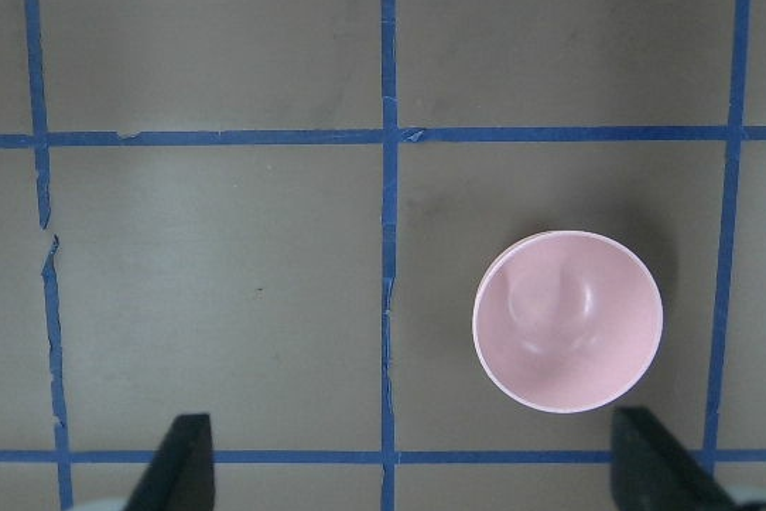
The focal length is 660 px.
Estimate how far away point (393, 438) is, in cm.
48.6
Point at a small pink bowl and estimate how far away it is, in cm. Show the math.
Pixel: (568, 314)
Edges: (567, 231), (567, 412)
Apparent size = 412 - 231 = 181 px
Real size ≈ 11.7 cm
Distance = focal length · real size / apparent size = 660 · 11.7 / 181 = 42.7 cm
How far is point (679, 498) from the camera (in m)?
0.12
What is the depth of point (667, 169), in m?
0.46
